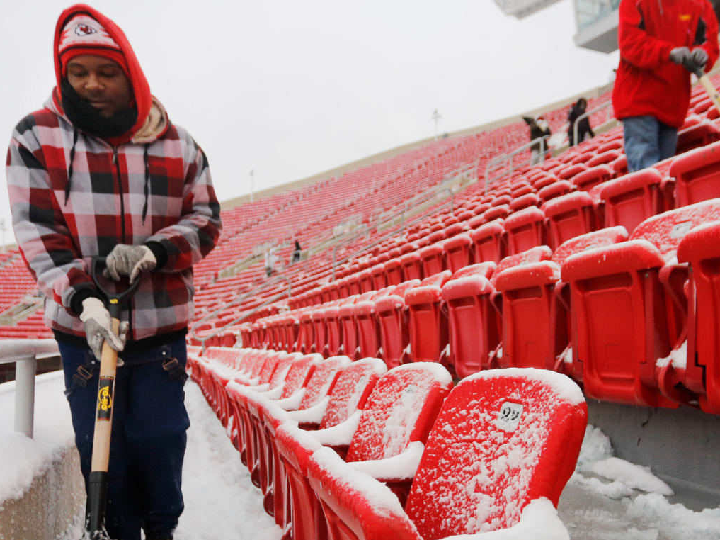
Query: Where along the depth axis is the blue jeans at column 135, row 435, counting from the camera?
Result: 2.17 m
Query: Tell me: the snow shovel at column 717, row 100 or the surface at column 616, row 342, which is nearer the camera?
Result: the surface at column 616, row 342
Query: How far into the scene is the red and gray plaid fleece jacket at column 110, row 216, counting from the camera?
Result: 2.17 m
